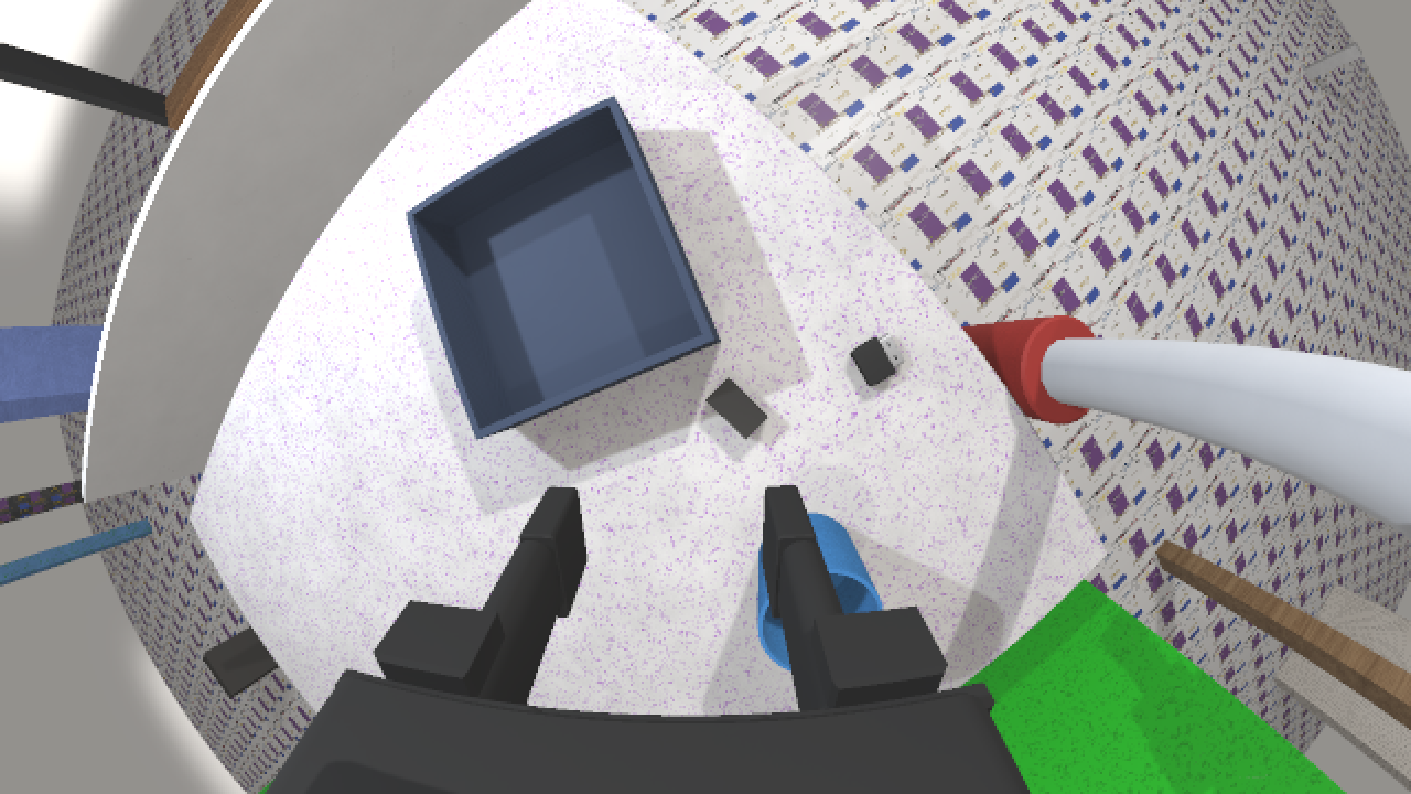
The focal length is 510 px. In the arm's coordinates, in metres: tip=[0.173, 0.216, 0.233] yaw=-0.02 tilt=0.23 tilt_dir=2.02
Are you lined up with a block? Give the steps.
Block: at (737, 409)
Spot straight below the gripper: (723, 419)
Gap right in the image ≈ 0.011 m
Gap up in the image ≈ 0.010 m
Image right, in the arm's axes = (cos(yaw), sin(yaw)) = (cos(-0.02), sin(-0.02)) = (1.000, -0.020)
Image up, in the arm's axes = (-sin(yaw), cos(yaw)) = (0.020, 1.000)
Move = gap right × image right + gap up × image up = 0.011 × (1.000, -0.020) + 0.010 × (0.020, 1.000) = (0.011, 0.010) m
Target = tip + move = (0.173, 0.216) + (0.011, 0.010) = (0.184, 0.226) m
Distance to move = √(0.011² + 0.010²) = 0.015 m
Lined up (within 0.02 m)? 0.015 < 0.02, so yes
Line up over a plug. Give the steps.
Plug: at (878, 358)
Spot straight below the gripper: (723, 419)
Gap right in the image ≈ 0.117 m
Gap up in the image ≈ 0.047 m
Image right, in the arm's axes = (cos(yaw), sin(yaw)) = (cos(-0.02), sin(-0.02)) = (1.000, -0.020)
Image up, in the arm's axes = (-sin(yaw), cos(yaw)) = (0.020, 1.000)
Move = gap right × image right + gap up × image up = 0.117 × (1.000, -0.020) + 0.047 × (0.020, 1.000) = (0.118, 0.045) m
Target = tip + move = (0.173, 0.216) + (0.118, 0.045) = (0.291, 0.261) m
Distance to move = √(0.118² + 0.045²) = 0.126 m
Lined up to begin with (within 0.02 m)? 0.126 ≥ 0.02, so no
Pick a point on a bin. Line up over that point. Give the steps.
Bin: at (556, 272)
Spot straight below the gripper: (723, 419)
Gap right in the image ≈ -0.133 m
Gap up in the image ≈ 0.119 m
Image right, in the arm's axes = (cos(yaw), sin(yaw)) = (cos(-0.02), sin(-0.02)) = (1.000, -0.020)
Image up, in the arm's axes = (-sin(yaw), cos(yaw)) = (0.020, 1.000)
Move = gap right × image right + gap up × image up = -0.133 × (1.000, -0.020) + 0.119 × (0.020, 1.000) = (-0.131, 0.122) m
Target = tip + move = (0.173, 0.216) + (-0.131, 0.122) = (0.042, 0.338) m
Distance to move = √((-0.131)² + 0.122²) = 0.179 m
Lined up to begin with (within 0.02 m)? 0.179 ≥ 0.02, so no
